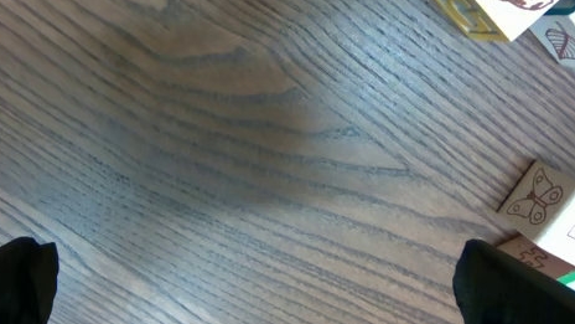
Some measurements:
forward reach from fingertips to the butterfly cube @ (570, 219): 5.5 cm
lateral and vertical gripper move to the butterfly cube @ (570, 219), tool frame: 13.2 cm right, 3.3 cm down
